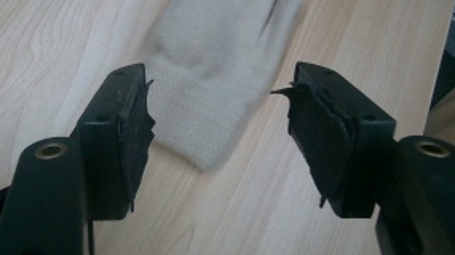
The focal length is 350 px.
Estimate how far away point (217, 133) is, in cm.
22.3
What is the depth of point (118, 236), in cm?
20.7
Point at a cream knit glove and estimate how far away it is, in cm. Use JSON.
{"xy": [221, 32], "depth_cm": 24.3}
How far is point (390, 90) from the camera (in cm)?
26.7
